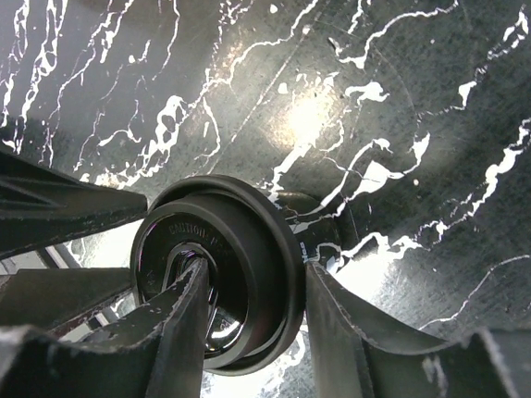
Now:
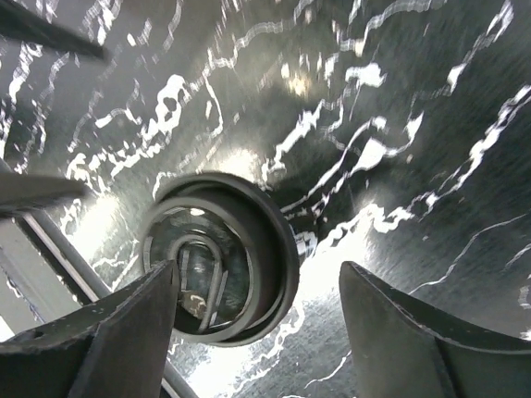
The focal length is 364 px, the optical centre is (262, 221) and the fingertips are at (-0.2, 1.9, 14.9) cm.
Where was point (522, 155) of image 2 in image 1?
out of view
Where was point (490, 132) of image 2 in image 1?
[507, 155]
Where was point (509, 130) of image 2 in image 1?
[528, 152]
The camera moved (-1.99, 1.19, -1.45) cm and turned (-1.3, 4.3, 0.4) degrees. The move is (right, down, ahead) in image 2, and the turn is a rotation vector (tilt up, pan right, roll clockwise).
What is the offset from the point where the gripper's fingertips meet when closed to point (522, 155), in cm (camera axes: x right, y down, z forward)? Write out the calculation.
In image 1: out of view, so can't triangulate
Estimated depth ≈ 19.7 cm
Right of the camera ≈ 14.3 cm
Down from the camera ≈ -3.7 cm
From the fingertips = (right, down, depth) - fingertips = (14.3, -3.7, 19.7) - (-0.2, 1.9, 14.9) = (14.5, -5.6, 4.8) cm
Between the fingers? no
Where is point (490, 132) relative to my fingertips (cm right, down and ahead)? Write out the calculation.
In image 1: (507, 155)
Lens distortion: small
With the camera's turn undone = (507, 155) rotated by (1.3, -4.3, -0.4) degrees = (470, 148)
Shift in x = 470 - 490 = -20 px
Pixels from centre = 470 - 262 = 208 px
Depth = (focal length * move right - pixels from centre * move ahead) / shift = (364 * (-1.99) - 208 * (-1.45)) / (-20) = (-724.36 - (-301.6)) / (-20) = -422.76 / (-20) = 21.1 cm
Right of the camera ≈ 13.4 cm
Down from the camera ≈ -5.2 cm
From the fingertips = (right, down, depth) - fingertips = (13.4, -5.2, 21.1) - (-0.2, 1.9, 14.9) = (13.6, -7.1, 6.2) cm
Between the fingers? no
